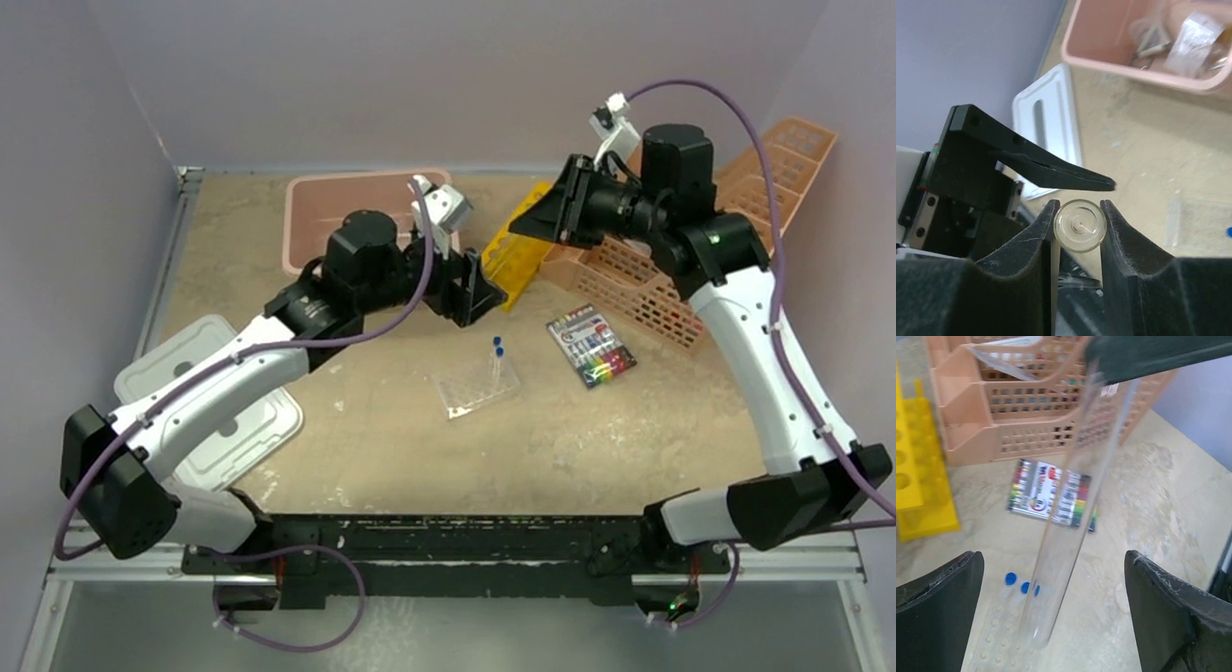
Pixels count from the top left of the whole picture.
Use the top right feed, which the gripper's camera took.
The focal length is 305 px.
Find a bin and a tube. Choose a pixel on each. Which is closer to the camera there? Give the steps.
Bin: at (1173, 60), depth ≈ 49.2 cm
Tube: at (1080, 225), depth ≈ 11.4 cm
Compare the depths: 11.4 < 49.2
Closer to the camera: tube
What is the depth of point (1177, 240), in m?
0.481
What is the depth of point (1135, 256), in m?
0.078
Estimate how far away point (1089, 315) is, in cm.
52.5
